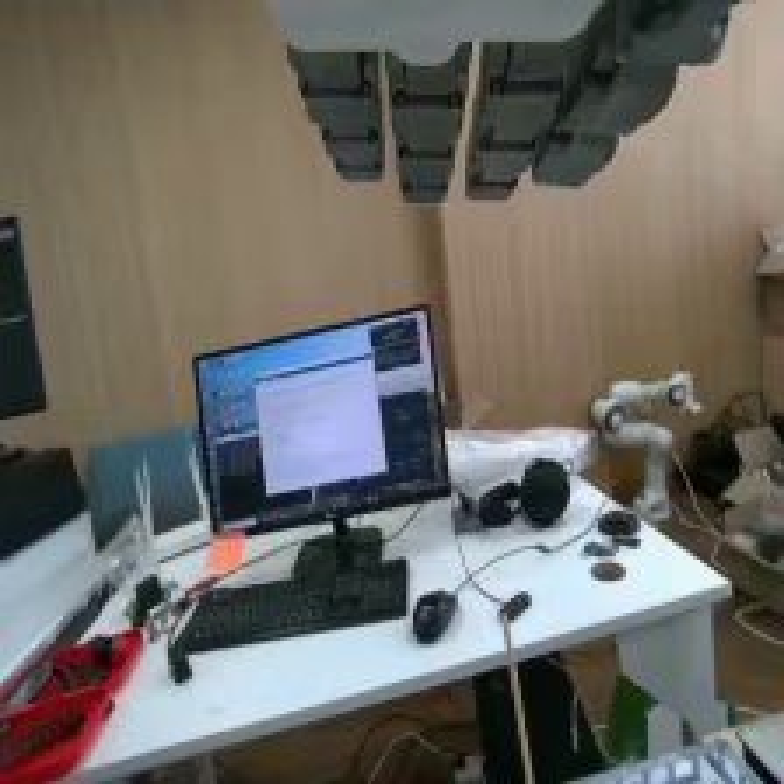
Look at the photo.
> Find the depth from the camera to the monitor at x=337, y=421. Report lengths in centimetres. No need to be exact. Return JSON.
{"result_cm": 107}
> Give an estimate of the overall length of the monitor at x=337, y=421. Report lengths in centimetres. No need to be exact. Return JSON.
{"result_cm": 53}
